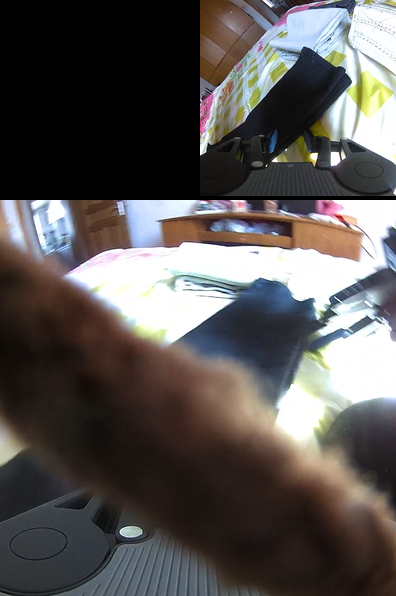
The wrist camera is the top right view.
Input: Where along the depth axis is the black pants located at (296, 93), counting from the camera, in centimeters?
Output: Around 20.3 centimeters
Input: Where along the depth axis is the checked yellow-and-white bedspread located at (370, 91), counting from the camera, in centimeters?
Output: Around 12.8 centimeters
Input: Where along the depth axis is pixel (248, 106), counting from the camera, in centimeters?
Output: Around 33.4 centimeters
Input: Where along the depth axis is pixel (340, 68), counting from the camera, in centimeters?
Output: Around 16.4 centimeters
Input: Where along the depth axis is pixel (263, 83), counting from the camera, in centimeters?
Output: Around 34.2 centimeters
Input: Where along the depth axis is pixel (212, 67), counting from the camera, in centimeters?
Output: Around 181.8 centimeters
